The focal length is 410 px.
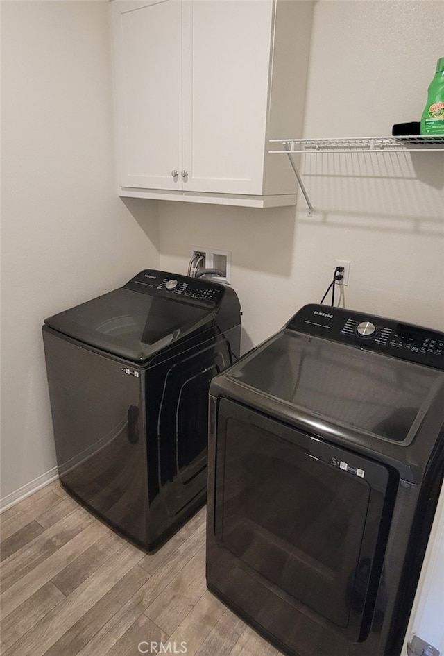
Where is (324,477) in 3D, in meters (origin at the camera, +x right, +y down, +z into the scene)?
(0.26, 0.38, 1.07)

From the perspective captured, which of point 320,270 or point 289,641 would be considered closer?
point 289,641

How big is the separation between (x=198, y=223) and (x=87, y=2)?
99 centimetres

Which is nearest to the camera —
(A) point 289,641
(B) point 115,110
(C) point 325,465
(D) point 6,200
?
(C) point 325,465

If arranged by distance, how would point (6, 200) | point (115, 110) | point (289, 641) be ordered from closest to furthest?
point (289, 641) < point (6, 200) < point (115, 110)

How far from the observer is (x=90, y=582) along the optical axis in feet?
5.20

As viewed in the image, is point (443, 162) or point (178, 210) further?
point (178, 210)

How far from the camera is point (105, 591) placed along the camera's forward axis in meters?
1.55

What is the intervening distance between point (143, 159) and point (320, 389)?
1282 millimetres

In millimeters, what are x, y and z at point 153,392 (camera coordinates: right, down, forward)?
(-245, 231, 1484)

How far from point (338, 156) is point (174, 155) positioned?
2.18 ft

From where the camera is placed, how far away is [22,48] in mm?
1509

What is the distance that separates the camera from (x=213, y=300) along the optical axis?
5.93 feet

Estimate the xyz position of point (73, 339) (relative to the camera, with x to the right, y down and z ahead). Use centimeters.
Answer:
(-59, 4, 165)

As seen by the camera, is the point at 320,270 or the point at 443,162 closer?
the point at 443,162

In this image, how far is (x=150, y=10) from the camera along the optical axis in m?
1.62

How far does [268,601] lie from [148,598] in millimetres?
473

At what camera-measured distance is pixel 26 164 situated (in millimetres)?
1618

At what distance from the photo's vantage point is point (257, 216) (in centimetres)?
188

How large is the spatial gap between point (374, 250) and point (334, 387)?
26.0 inches

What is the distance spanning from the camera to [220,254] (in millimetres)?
2074

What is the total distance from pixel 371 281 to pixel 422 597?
1141mm

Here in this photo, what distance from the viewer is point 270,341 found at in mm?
1527
